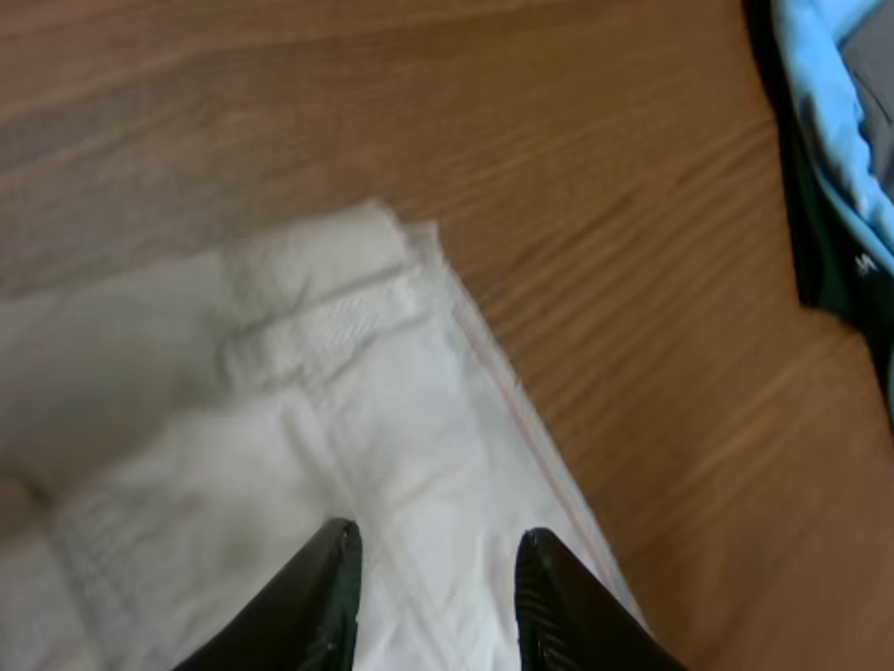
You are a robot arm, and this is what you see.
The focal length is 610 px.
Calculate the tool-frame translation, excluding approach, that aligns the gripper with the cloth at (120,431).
left 3.6 inches; down 1.0 inches

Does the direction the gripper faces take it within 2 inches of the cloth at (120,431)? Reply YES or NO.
NO

